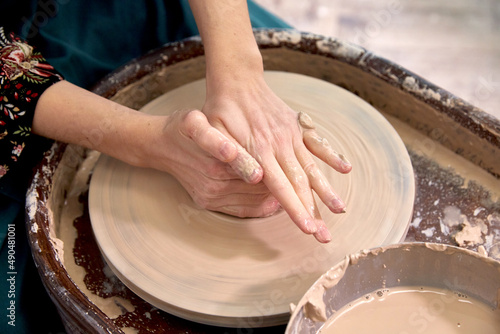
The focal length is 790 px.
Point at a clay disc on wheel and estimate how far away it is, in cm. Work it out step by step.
Position in the image: (260, 246)
Opposite edges: (110, 264), (410, 162)
Apparent size = √((410 − 110)² + (264 − 162)²) = 317 px
True size ≈ 30.5 cm
Distance from the camera = focal length × true size ÷ apparent size = 790 × 30.5 ÷ 317 = 76.0 cm
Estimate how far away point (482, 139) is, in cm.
79.9
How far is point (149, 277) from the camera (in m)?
0.731
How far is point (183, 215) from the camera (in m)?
0.774
